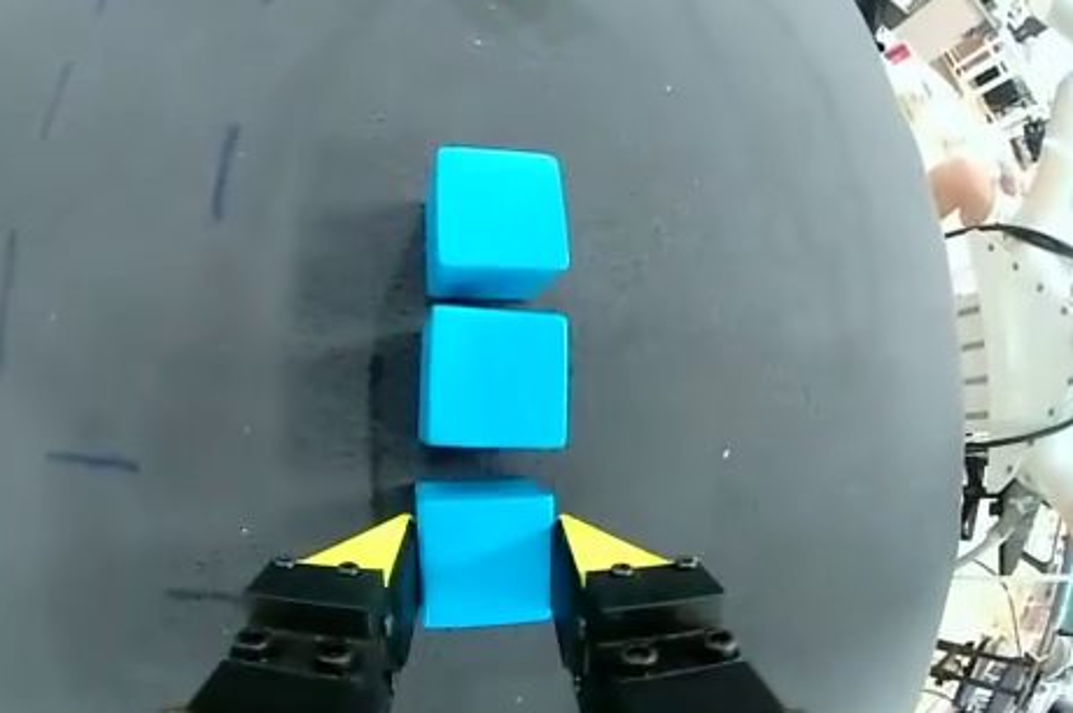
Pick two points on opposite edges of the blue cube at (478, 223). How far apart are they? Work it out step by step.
Physical span ≈ 3.2 cm
Opposite edges: (428, 223), (565, 223)
Apparent span = 565 - 428 = 137 px
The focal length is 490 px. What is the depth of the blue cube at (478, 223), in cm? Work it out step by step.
Distance from the camera = focal length · physical span / apparent span = 490 · 3.2 / 137 = 11.4 cm
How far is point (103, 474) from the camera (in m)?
0.105
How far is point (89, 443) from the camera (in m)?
0.106
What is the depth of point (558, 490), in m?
0.132
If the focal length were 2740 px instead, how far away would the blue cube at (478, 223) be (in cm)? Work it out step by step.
Distance from the camera = focal length · physical span / apparent span = 2740 · 3.2 / 137 = 64.0 cm
